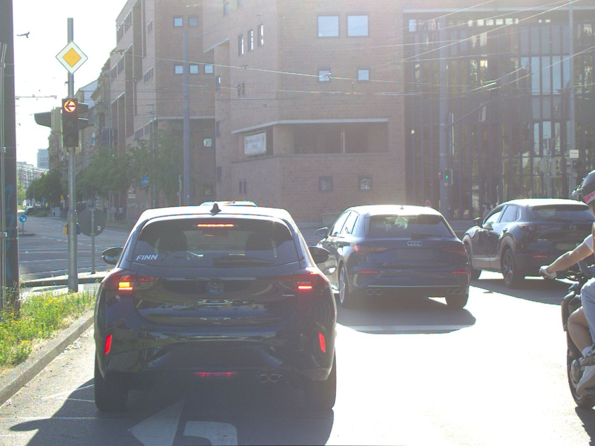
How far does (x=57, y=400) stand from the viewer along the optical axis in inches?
378

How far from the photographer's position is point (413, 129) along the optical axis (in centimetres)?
7779

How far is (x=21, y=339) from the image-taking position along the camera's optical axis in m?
11.8

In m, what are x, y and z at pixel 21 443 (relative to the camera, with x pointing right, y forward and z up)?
(-1.72, 7.93, -1.37)

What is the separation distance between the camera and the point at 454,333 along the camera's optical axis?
14.5 m

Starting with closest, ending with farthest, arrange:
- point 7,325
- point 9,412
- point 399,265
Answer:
point 9,412, point 7,325, point 399,265

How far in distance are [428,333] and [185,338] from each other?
667 cm

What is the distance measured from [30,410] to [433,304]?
33.1 feet

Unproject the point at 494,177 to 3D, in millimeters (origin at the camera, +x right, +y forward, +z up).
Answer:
(11784, 76210, 2736)

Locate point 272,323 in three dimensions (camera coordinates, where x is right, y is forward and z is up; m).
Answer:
(-0.17, 8.47, -0.66)

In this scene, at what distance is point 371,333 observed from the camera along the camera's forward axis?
14.6 meters

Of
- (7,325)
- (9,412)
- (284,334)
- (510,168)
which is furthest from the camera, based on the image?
(510,168)

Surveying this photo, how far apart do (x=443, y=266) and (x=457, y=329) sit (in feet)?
6.02

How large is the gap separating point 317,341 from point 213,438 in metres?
0.96

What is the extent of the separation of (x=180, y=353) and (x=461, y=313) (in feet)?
30.7

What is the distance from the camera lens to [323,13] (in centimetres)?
7775

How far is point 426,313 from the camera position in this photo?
1716cm

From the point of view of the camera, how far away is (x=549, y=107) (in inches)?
2959

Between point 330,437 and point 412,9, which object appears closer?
point 330,437

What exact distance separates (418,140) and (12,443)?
71.5 metres

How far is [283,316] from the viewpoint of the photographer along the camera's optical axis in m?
8.48

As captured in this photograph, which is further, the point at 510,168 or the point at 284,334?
the point at 510,168

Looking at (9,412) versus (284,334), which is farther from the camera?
(9,412)
